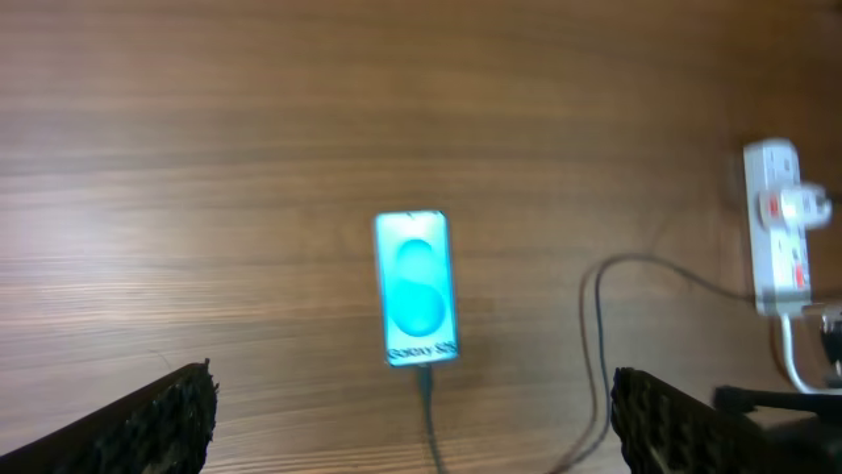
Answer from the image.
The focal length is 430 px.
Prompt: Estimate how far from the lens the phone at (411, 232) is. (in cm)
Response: It's roughly 41.7 centimeters from the lens.

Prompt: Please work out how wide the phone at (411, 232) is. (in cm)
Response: Best guess: 6.9 centimeters.

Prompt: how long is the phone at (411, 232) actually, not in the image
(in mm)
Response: My estimate is 146 millimeters.

